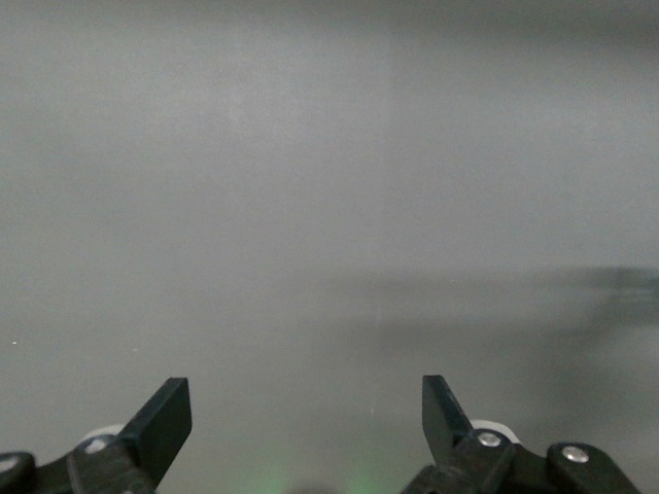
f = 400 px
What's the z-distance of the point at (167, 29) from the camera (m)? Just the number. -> 0.536
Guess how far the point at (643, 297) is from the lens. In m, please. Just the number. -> 0.615
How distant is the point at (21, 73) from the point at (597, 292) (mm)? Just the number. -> 898
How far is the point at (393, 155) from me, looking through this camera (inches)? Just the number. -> 22.5
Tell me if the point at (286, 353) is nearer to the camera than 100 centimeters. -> Yep
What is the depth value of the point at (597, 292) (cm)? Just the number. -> 61.3
